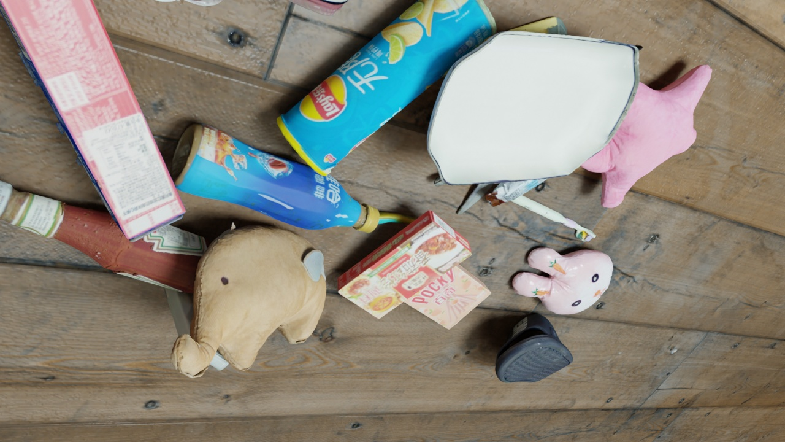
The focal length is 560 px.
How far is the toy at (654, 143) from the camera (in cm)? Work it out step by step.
Edge pixels: (704, 65), (603, 206)
Physical span ~ 21.3 cm
Span in pixels = sqrt((704 - 603)**2 + (206 - 65)**2) = 173 px
Distance = focal length * physical span / span in pixels = 560 * 21.3 / 173 = 68.9 cm
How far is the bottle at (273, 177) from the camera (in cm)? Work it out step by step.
Edge pixels: (174, 153), (378, 215)
Physical span ~ 21.5 cm
Span in pixels = sqrt((378 - 174)**2 + (215 - 153)**2) = 213 px
Distance = focal length * physical span / span in pixels = 560 * 21.5 / 213 = 56.5 cm
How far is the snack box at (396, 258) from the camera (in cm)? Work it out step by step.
Edge pixels: (354, 304), (454, 230)
Physical span ~ 14.9 cm
Span in pixels = sqrt((454 - 354)**2 + (304 - 230)**2) = 124 px
Distance = focal length * physical span / span in pixels = 560 * 14.9 / 124 = 67.3 cm
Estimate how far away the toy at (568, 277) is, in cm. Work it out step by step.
Edge pixels: (511, 280), (609, 285)
Physical span ~ 14.7 cm
Span in pixels = sqrt((609 - 511)**2 + (285 - 280)**2) = 98 px
Distance = focal length * physical span / span in pixels = 560 * 14.7 / 98 = 84.0 cm
